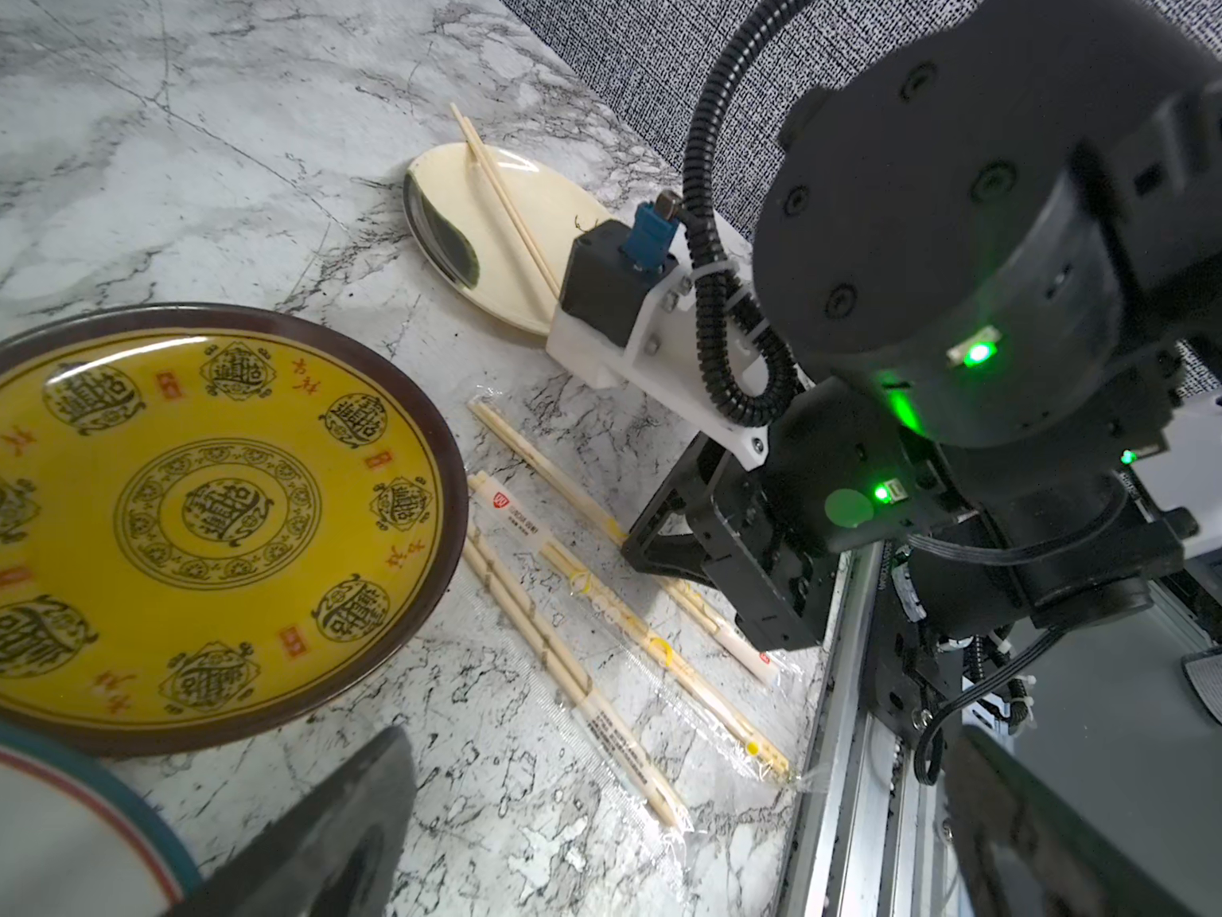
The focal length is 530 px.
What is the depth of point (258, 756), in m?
0.156
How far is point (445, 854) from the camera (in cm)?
16.8
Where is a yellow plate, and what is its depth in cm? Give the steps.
Position in the image: (177, 497)
Opposite edges: (177, 306), (177, 750)
Apparent size = 750 − 306 = 444 px
Physical size ≈ 14.0 cm
Depth = focal length × physical size ÷ apparent size = 530 × 14.0 ÷ 444 = 16.7 cm
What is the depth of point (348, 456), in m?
0.209
